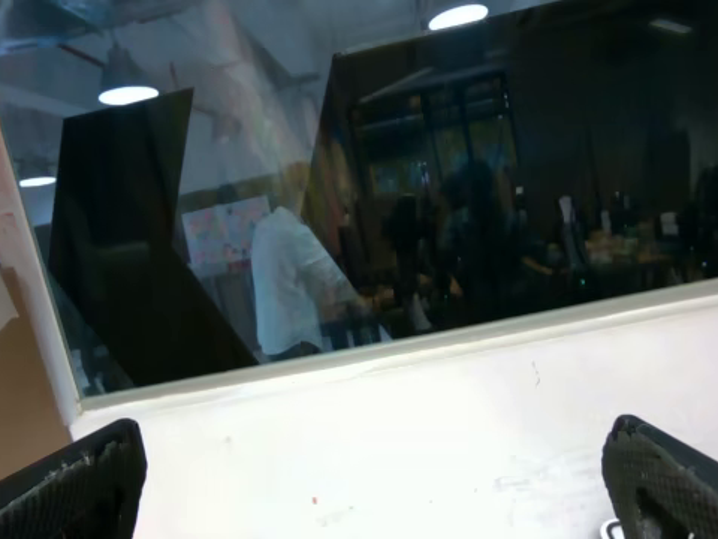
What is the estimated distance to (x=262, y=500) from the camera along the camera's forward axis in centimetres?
74.1

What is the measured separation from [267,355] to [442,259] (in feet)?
0.979

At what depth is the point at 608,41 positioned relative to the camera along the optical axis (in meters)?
0.628

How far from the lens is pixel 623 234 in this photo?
2.172 feet

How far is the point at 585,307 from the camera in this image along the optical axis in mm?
678

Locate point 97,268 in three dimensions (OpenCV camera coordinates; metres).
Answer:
(-0.396, -0.001, 0.747)

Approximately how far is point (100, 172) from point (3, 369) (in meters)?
0.298

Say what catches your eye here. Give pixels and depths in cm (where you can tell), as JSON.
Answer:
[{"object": "window", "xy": [492, 180]}, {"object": "white wall", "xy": [492, 419], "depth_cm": 68.6}]

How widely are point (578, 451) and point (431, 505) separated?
8.92 inches

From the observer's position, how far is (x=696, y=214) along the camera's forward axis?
64.8 centimetres

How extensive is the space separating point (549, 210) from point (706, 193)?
0.212m

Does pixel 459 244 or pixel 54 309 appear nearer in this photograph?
pixel 459 244

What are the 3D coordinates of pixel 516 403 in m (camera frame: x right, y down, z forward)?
(0.224, 0.190, 0.679)

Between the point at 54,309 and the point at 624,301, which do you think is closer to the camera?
the point at 624,301

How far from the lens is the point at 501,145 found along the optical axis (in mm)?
662

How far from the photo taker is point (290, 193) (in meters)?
0.700

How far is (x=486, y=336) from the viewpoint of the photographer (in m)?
0.687
